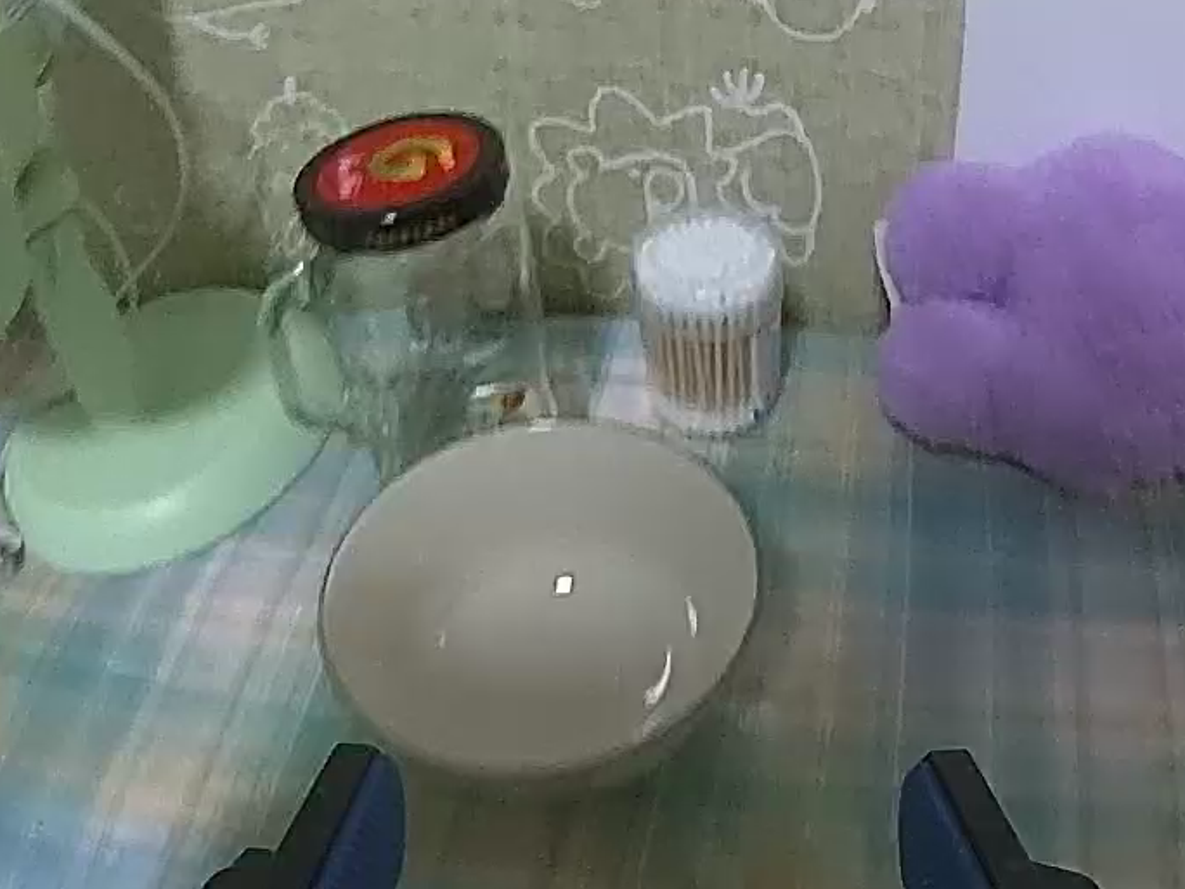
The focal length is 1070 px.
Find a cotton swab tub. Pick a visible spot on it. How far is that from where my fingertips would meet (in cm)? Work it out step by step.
Where the fingertips would meet: at (657, 795), depth ≈ 12.9 cm
Cotton swab tub: at (705, 316), depth ≈ 38.5 cm
Ahead = object depth - fingertip depth = 38.5 - 12.9 = 25.6 cm
Right of the fingertips ≈ 2.0 cm
Down from the fingertips ≈ -10.3 cm
Straight-line distance = √(ahead² + right² + down²) = √(25.6² + 2.0² + (-10.3)²) = 27.7 cm
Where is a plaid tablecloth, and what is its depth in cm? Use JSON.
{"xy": [1090, 700], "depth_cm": 33.6}
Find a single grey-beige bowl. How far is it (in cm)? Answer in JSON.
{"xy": [543, 609], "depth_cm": 34.6}
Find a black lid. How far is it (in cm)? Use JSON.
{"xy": [401, 172], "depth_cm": 32.6}
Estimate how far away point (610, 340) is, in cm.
47.8
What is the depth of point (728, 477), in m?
0.42
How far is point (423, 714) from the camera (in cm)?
29.0
